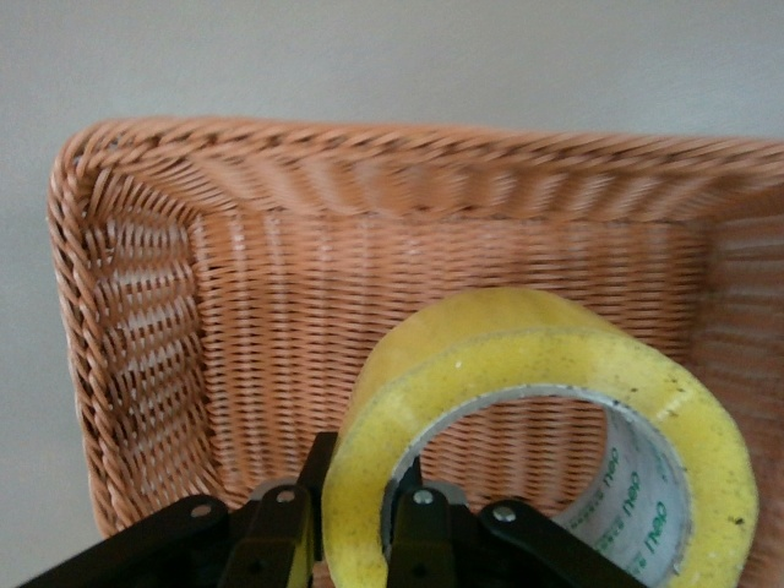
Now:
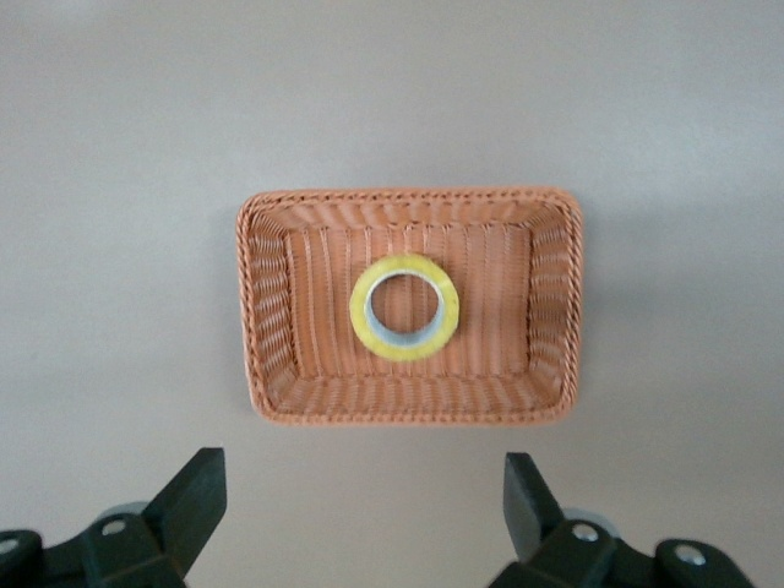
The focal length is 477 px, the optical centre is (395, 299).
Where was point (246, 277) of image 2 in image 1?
[81, 319]
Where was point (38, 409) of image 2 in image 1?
out of view
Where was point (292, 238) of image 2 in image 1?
[206, 226]
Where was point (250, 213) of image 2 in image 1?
[82, 171]
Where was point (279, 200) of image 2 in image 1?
[156, 141]
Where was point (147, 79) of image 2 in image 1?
out of view
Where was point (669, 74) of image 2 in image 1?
out of view
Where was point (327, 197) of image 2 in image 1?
[274, 141]
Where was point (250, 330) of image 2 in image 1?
[98, 435]
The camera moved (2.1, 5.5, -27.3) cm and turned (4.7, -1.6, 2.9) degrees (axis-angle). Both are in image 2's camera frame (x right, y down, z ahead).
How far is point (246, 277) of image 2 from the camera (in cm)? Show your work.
In image 1: (81, 319)
Lens distortion: small
Without the rotation = (81, 319) rotated by (-4.7, 1.6, -2.9) degrees = (100, 373)
Parallax in x = 100 − 246 = -146 px
Pixels from centre = 100 − 395 = -295 px
Depth = (focal length × move right − pixels from centre × move ahead) ÷ parallax = (477 × 2.1 − (-295) × (-27.3)) ÷ (-146) = (1001.7 − 8053.5) ÷ (-146) = -7051.8 ÷ (-146) = 48.3 cm
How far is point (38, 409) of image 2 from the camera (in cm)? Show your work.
In image 1: out of view, so can't triangulate
Depth ≈ 57.5 cm
